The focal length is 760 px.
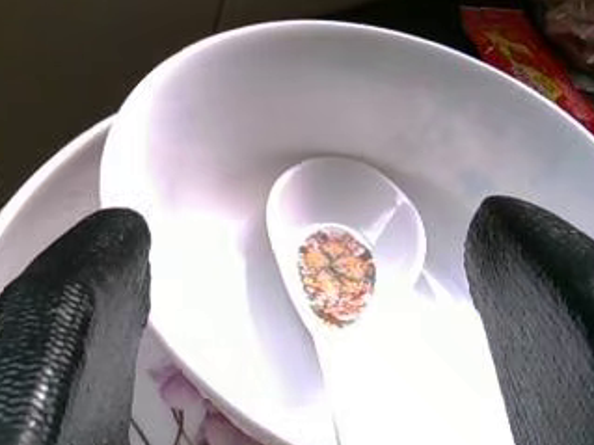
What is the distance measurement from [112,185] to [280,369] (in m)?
0.056

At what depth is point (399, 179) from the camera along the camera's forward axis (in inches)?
8.60

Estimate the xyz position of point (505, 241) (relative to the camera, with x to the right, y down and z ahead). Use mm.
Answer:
(26, 2, 96)

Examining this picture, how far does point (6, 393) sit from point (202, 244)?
0.126 meters

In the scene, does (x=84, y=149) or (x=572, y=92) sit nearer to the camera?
(x=84, y=149)

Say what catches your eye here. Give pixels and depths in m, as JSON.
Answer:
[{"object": "white shallow bowl", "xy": [464, 192], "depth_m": 0.216}, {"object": "white ceramic spoon", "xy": [345, 276], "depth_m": 0.205}]

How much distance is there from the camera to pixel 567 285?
0.259 feet

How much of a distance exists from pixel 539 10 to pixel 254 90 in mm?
217

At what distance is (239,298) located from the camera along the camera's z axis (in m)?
0.185

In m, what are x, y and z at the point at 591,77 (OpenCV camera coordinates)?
(0.134, -0.067, 0.350)

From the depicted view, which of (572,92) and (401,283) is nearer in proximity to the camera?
(401,283)

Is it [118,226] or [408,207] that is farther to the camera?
[408,207]

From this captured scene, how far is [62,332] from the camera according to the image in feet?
0.225

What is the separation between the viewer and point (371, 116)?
21.9 centimetres

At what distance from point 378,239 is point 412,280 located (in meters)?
0.015

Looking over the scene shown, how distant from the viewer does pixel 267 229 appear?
0.663 feet

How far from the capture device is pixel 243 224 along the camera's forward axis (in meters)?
0.200

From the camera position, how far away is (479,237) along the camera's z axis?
106mm
